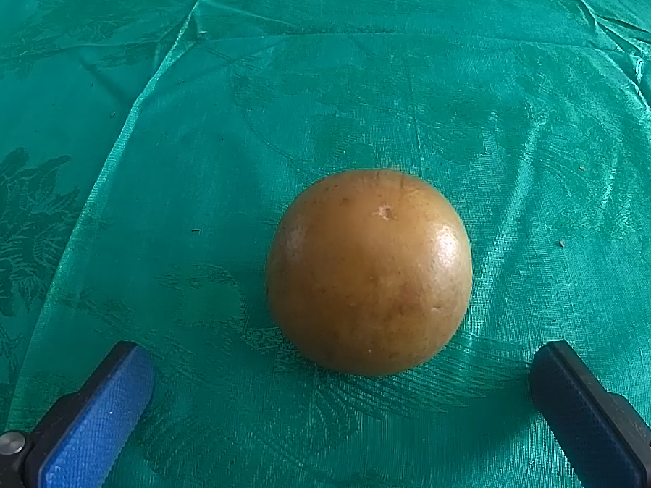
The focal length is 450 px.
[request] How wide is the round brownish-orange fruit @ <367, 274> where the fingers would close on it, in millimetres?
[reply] 44 millimetres
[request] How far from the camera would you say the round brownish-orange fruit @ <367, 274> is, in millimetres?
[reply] The camera is 85 millimetres from the round brownish-orange fruit @ <367, 274>.
